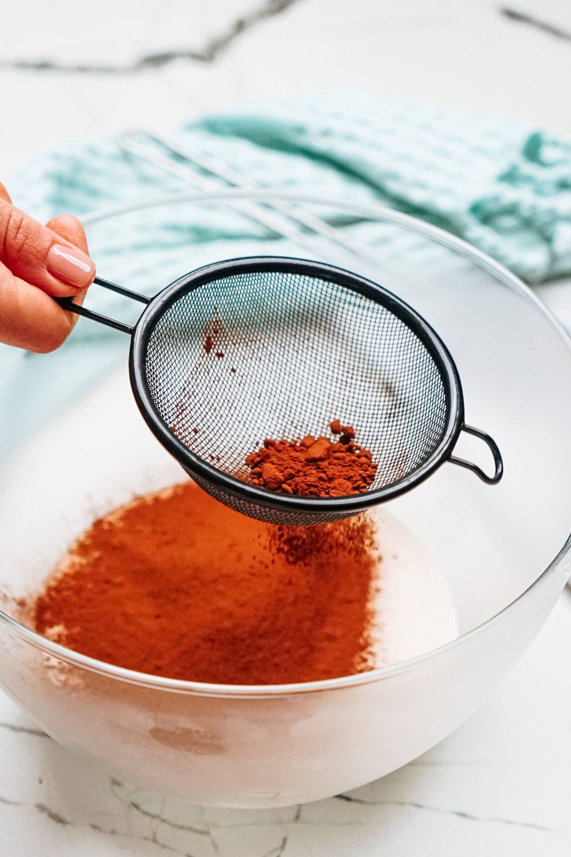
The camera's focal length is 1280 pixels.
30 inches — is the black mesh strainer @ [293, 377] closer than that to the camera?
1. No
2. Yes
2. Yes

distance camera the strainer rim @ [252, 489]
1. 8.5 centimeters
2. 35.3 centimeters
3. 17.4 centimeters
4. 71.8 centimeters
2. 35.3 centimeters

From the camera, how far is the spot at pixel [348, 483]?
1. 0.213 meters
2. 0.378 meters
2. 0.378 meters

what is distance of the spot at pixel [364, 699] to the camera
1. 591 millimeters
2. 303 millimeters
2. 303 millimeters

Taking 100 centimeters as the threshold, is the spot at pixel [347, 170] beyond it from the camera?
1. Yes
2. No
2. No

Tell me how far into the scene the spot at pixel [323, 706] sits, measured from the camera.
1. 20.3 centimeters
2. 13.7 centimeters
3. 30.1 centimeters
3. 30.1 centimeters

